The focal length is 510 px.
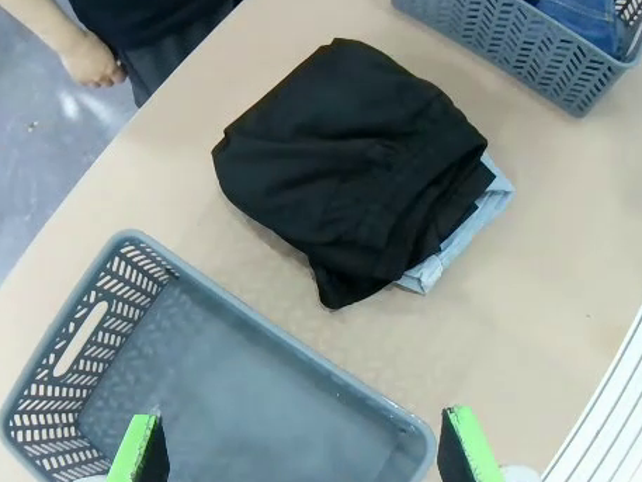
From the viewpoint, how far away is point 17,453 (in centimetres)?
34.5

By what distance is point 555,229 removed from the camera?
0.50 meters

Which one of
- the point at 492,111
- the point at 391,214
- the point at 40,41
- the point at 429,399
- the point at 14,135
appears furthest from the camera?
the point at 40,41

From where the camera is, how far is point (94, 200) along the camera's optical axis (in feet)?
1.78

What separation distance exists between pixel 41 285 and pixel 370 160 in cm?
38.9

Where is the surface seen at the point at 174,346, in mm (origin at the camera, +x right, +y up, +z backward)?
(-146, -105, -487)

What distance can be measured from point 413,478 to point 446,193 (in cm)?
25.1

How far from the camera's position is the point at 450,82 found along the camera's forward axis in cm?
55.4

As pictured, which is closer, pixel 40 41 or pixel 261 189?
pixel 261 189

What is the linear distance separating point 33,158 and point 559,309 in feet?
5.62

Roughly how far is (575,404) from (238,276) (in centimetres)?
36.9

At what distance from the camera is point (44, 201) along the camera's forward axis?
152.8 centimetres

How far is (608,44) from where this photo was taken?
1.479 feet

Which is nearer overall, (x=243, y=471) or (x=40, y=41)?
(x=243, y=471)

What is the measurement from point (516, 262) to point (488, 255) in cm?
3.1

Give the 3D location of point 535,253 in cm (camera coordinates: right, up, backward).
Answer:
(22.3, -1.2, -49.4)

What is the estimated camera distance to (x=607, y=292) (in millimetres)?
478

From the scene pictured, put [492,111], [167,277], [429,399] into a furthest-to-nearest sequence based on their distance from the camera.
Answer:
1. [492,111]
2. [167,277]
3. [429,399]

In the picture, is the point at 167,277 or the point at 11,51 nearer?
the point at 167,277

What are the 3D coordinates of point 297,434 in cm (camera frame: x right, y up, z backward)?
(-2.1, -18.4, -45.8)

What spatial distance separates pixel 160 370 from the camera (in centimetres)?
48.0

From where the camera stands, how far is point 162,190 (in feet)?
1.77

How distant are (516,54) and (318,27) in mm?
238
